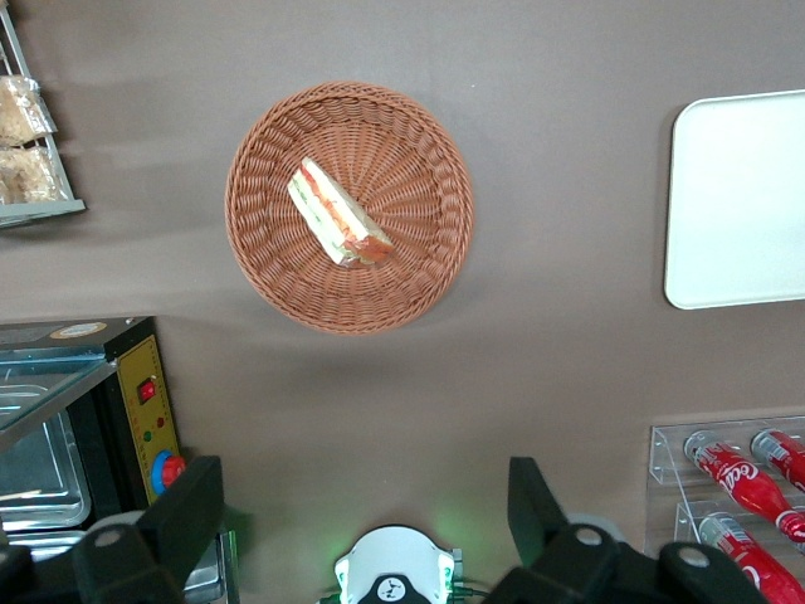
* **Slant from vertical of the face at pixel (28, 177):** 78 degrees
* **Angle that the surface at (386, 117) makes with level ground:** 58 degrees
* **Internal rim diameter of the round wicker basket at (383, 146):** 0.274 m
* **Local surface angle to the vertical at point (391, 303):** 42 degrees
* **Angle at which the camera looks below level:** 75 degrees
